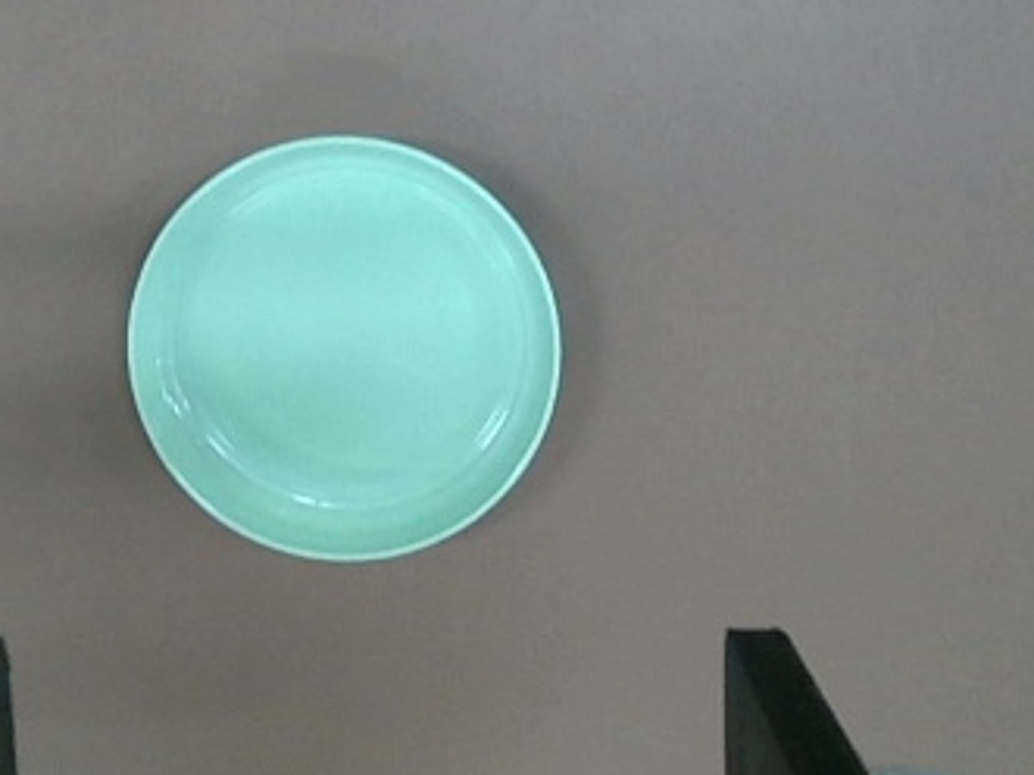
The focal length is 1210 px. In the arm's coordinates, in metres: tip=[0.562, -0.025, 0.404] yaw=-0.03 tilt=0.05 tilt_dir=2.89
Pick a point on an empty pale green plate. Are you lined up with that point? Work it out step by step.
Empty pale green plate: at (345, 351)
Where the gripper would land: (461, 251)
Offset right in the image ≈ -0.056 m
Offset up in the image ≈ -0.048 m
Image right, in the arm's axes = (cos(yaw), sin(yaw)) = (cos(-0.03), sin(-0.03)) = (1.000, -0.030)
Image up, in the arm's axes = (-sin(yaw), cos(yaw)) = (0.030, 1.000)
Move = offset right × image right + offset up × image up = -0.056 × (1.000, -0.030) + (-0.048) × (0.030, 1.000) = (-0.057, -0.046) m
Goal = tip + move = (0.562, -0.025) + (-0.057, -0.046) = (0.505, -0.071) m
Distance to move = √((-0.057)² + (-0.046)²) = 0.073 m
Lined up (within 0.02 m)? 0.073 ≥ 0.02, so no
